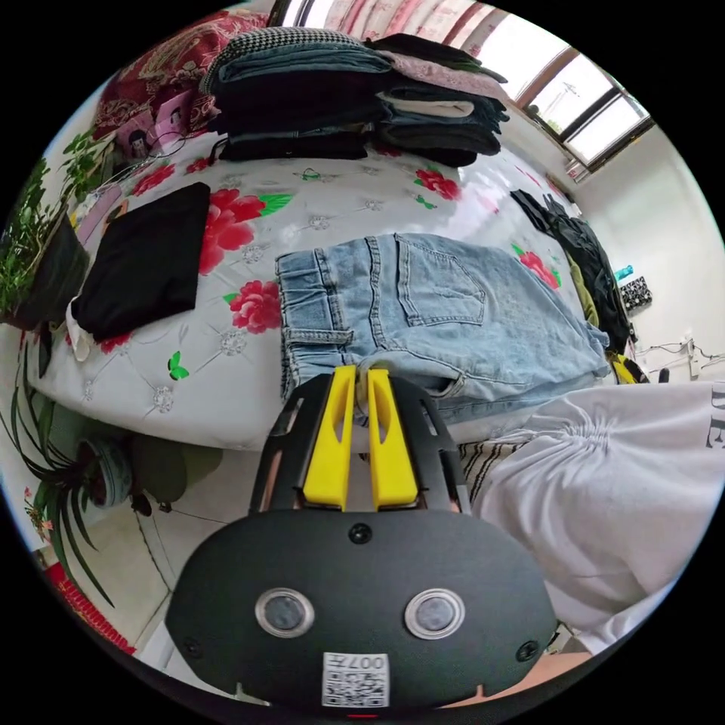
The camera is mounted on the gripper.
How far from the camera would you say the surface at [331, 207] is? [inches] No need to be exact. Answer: 11
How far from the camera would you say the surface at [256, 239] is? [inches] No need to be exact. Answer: 10
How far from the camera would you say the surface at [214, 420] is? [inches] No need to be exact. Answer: 8
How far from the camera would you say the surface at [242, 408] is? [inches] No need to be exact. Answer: 8
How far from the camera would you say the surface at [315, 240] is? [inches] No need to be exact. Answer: 10
